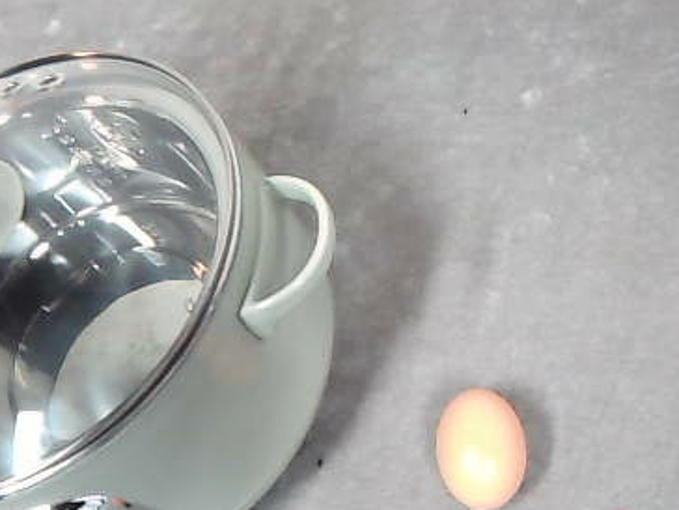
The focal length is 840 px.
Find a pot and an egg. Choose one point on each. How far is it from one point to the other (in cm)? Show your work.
Pot: at (107, 370), depth ≈ 47.7 cm
Egg: at (480, 432), depth ≈ 38.9 cm
Difference in the image plane ≈ 20.3 cm
Depth difference = 47.7 - 38.9 = 8.8 cm
Straight-line distance = √(difference in the image plane² + depth difference²) = √(20.3² + 8.8²) = 22.1 cm
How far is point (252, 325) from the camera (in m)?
0.356
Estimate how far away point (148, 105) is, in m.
0.405
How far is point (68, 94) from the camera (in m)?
0.413
